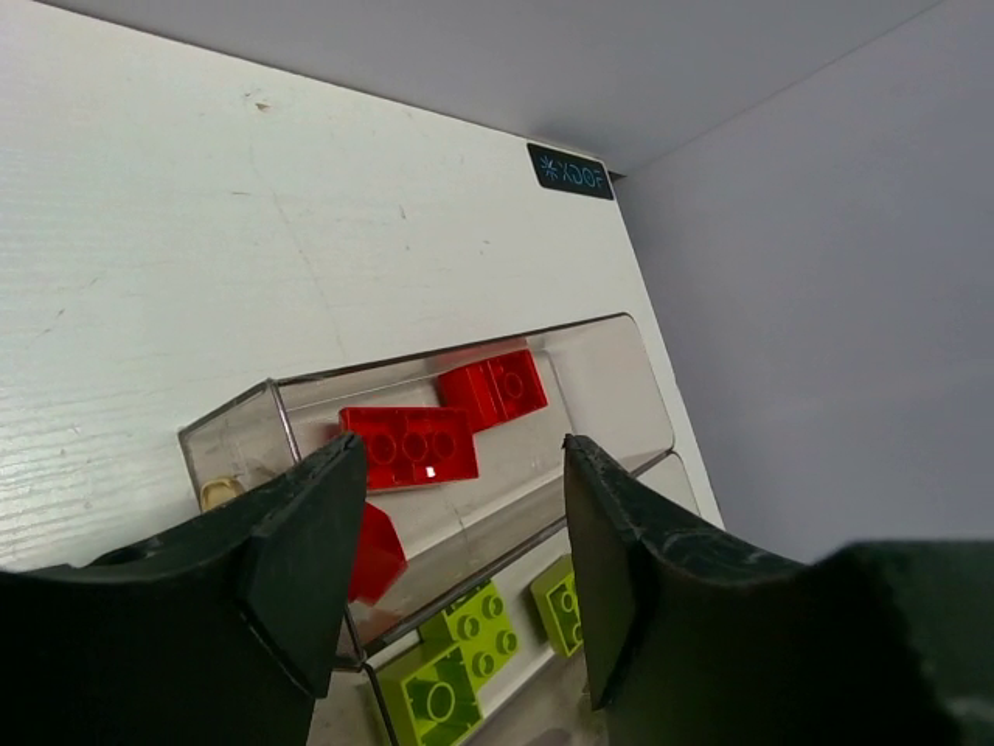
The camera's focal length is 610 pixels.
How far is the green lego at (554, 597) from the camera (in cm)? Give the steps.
Physical size: about 4.1 cm
Edge pixels: (550, 567), (563, 654)
Apparent size = sqrt((563 - 550)^2 + (654 - 567)^2) = 88 px
Distance = focal length * physical size / apparent size = 610 * 4.1 / 88 = 28.4 cm
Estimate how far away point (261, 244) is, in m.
0.249
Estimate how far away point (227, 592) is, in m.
0.071
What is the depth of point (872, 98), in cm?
44.5
